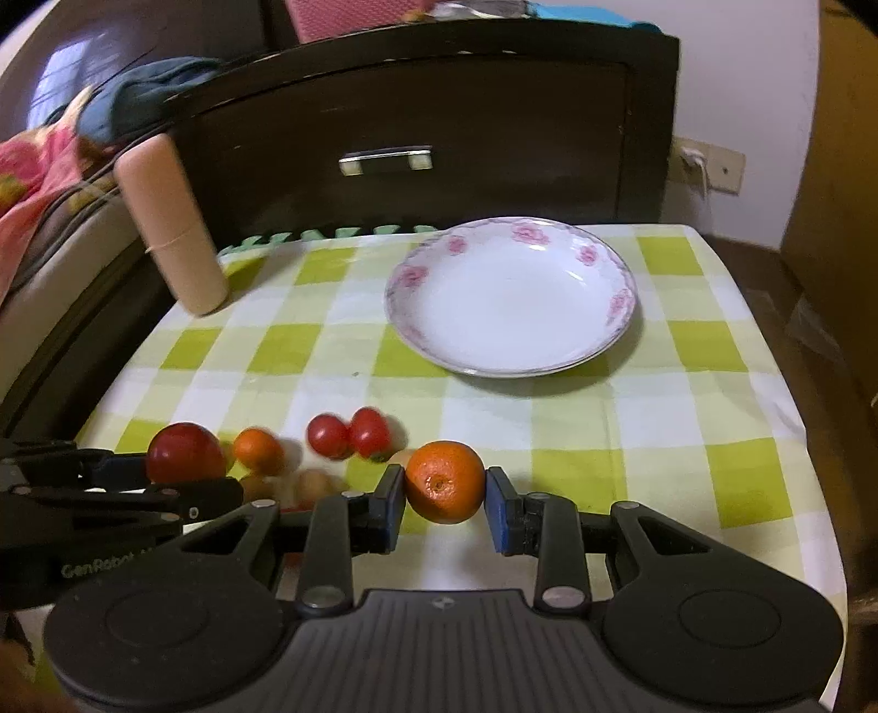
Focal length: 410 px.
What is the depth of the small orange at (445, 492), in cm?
14.2
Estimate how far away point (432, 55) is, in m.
0.274
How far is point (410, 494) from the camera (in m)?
0.136
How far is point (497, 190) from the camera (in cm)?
36.8
